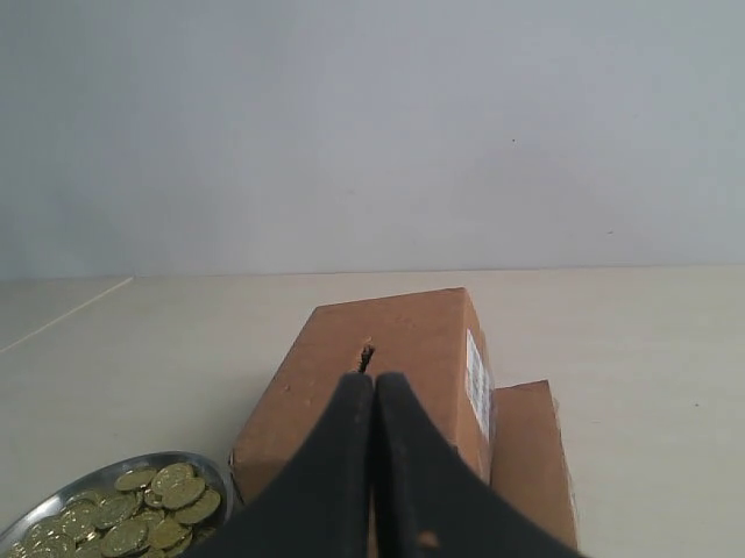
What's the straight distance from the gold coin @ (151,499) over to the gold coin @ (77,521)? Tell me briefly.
About 6.1 cm, straight-line.
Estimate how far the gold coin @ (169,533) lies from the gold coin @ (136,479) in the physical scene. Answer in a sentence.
My estimate is 8.4 cm.
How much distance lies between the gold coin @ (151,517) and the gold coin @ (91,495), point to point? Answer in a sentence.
I get 7.9 cm.
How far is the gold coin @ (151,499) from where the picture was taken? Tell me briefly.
46.8 cm or so.
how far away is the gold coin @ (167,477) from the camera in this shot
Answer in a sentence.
The gold coin @ (167,477) sits about 48.4 cm away.
